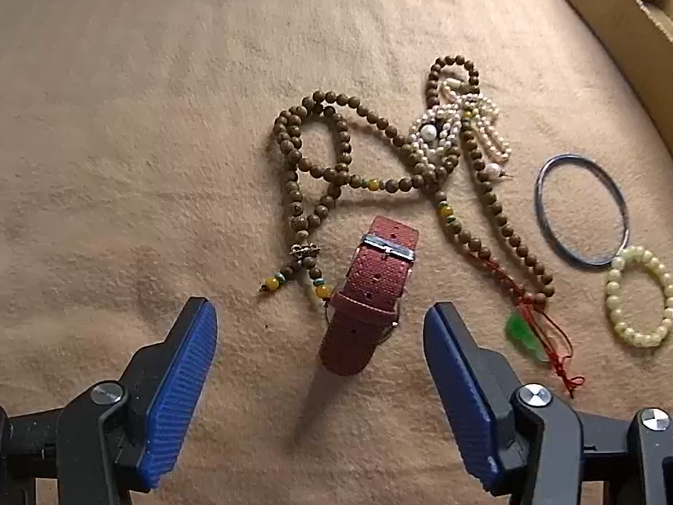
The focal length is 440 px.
Question: Were the red woven watch at x=367, y=305 and the green pendant at x=521, y=333 swapped, would the camera then see the green pendant at x=521, y=333 to the left or right of the red woven watch at x=367, y=305?
1: left
2: right
Answer: 1: left

Question: To wedge a folded napkin into the gap between the green pendant at x=521, y=333 and the red woven watch at x=367, y=305, which side of the red woven watch at x=367, y=305 should it go against, from the camera's view: right or left?
1: left
2: right
Answer: 2: right

